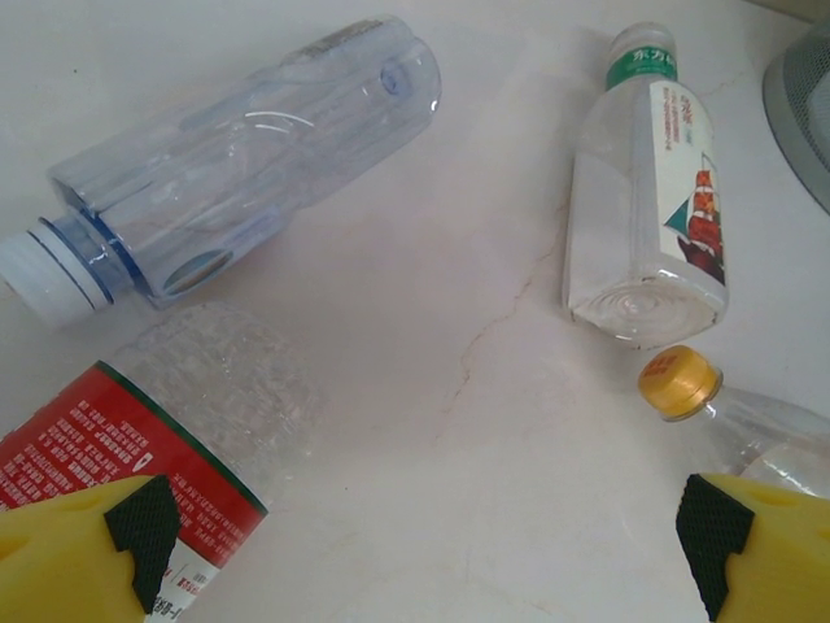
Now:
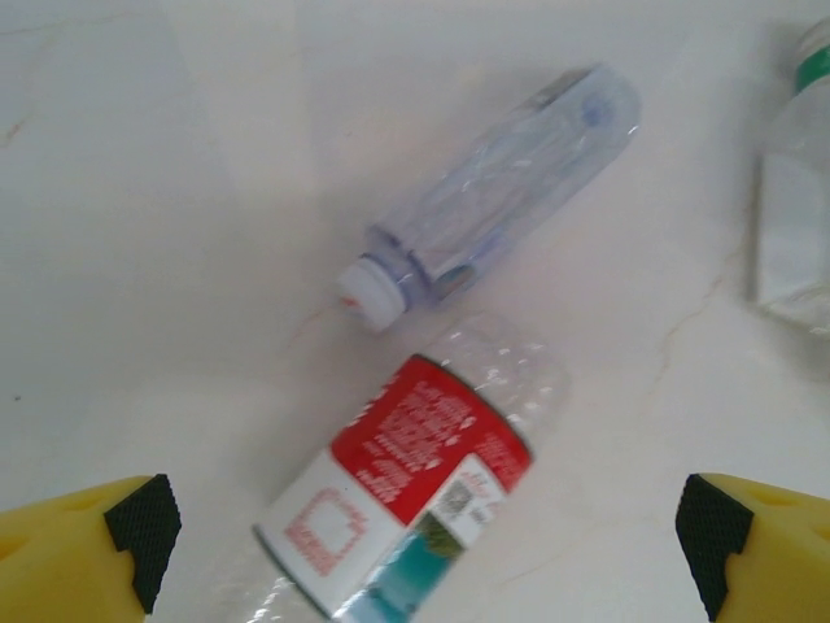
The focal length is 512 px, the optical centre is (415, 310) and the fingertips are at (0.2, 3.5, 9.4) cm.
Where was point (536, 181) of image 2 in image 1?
[311, 146]
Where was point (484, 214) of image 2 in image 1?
[230, 179]
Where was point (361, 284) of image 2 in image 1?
[16, 262]
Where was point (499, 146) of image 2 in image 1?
[264, 93]
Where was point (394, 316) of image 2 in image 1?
[83, 308]
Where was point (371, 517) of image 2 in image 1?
out of view
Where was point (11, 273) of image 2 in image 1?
out of view
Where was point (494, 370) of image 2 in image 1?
[209, 387]
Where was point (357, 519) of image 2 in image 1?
out of view
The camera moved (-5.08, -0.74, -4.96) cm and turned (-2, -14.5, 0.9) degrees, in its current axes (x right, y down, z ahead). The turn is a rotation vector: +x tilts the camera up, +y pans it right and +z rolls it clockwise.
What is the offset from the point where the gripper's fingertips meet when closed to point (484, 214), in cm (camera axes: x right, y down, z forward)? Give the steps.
Same point in image 1: (230, 179)
Lens distortion: small
With the camera's turn undone = (230, 179) rotated by (2, 14.5, -0.9) degrees = (364, 169)
Parallax in x = 364 - 484 = -120 px
Pixels from centre = 364 - 415 = -51 px
Depth = (focal length * move right - pixels from centre * move ahead) / parallax = (512 * (-5.08) - (-51) * (-4.96)) / (-120) = (-2600.96 - 252.96) / (-120) = -2853.92 / (-120) = 23.8 cm
Right of the camera = (x - centre x) * depth / focal length = (484 - 415) * 23.8 / 512 = 3.2 cm
Down from the camera = (y - centre y) * depth / focal length = (214 - 310) * 23.8 / 512 = -4.5 cm
Offset = (right, down, depth) - fingertips = (3.2, -4.5, 23.8) - (0.2, 3.5, 9.4) = (3.0, -8.0, 14.4) cm
If I closed now, would that point be between the fingertips? no
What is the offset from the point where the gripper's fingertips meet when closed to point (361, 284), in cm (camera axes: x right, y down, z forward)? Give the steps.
Same point in image 1: (16, 262)
Lens distortion: small
With the camera's turn undone = (16, 262) rotated by (2, 14.5, -0.9) degrees = (192, 256)
Parallax in x = 192 - 361 = -169 px
Pixels from centre = 192 - 415 = -223 px
Depth = (focal length * move right - pixels from centre * move ahead) / parallax = (512 * (-5.08) - (-223) * (-4.96)) / (-169) = (-2600.96 - 1106.08) / (-169) = -3707.04 / (-169) = 21.9 cm
Right of the camera = (x - centre x) * depth / focal length = (361 - 415) * 21.9 / 512 = -2.3 cm
Down from the camera = (y - centre y) * depth / focal length = (284 - 310) * 21.9 / 512 = -1.1 cm
Offset = (right, down, depth) - fingertips = (-2.3, -1.1, 21.9) - (0.2, 3.5, 9.4) = (-2.5, -4.6, 12.5) cm
If I closed now, would that point be between the fingertips? no
